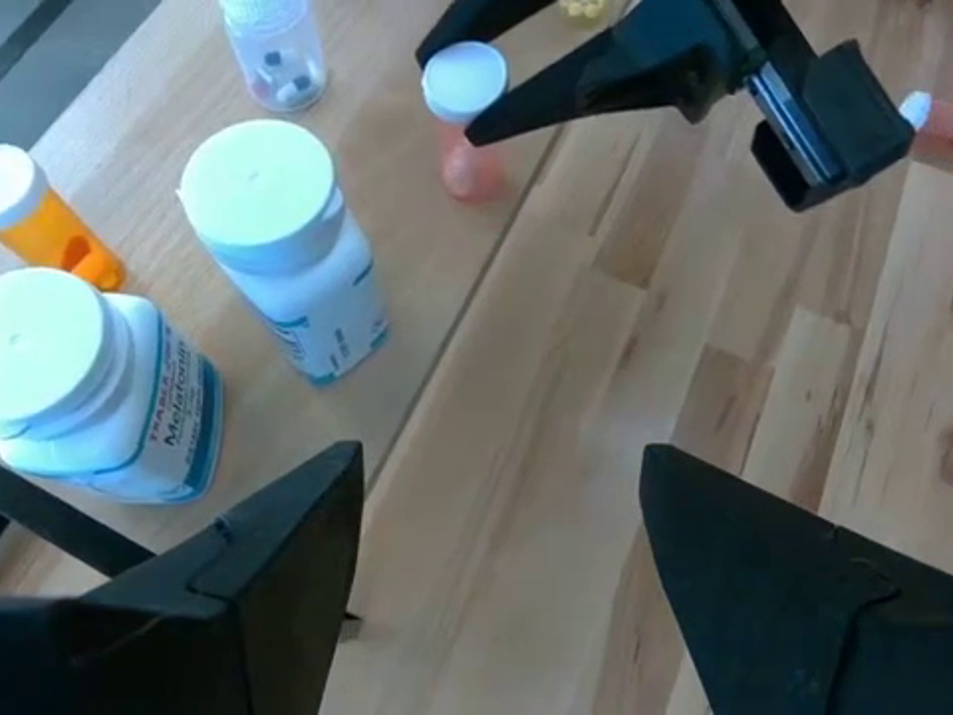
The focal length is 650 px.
If you stood in front of the camera facing into its lens, which hand would be on the side of the orange bottle seen at (0, 195): right or left?
right
With y pointing up, when moving the mouse from the white bottle seen at (66, 366) to the white cap seen at (463, 76), is the vertical offset positive or negative?
positive
Which way should the gripper move sideways to back away from the white bottle seen at (66, 366), left or right, from the camera's view?
right
If a person looks straight into the lens, is the white cap seen at (463, 76) on their left side relative to the orange bottle seen at (0, 195)?
yes
To correct an aim that landed on the white cap seen at (463, 76) when the white bottle seen at (66, 366) was the target, which way in the image should it move, left or right?
left
